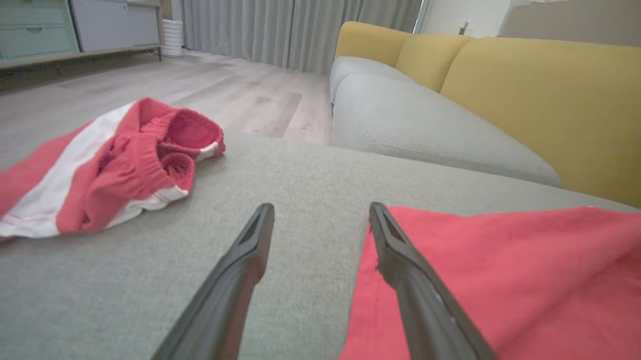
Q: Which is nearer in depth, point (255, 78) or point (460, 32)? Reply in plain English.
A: Point (460, 32) is nearer the lens.
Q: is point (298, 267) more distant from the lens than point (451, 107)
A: no
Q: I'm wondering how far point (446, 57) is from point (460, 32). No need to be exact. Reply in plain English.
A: ~764mm
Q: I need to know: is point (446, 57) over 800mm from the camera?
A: yes
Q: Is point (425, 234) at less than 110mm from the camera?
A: no
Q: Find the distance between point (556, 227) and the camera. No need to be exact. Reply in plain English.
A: 225mm, roughly.
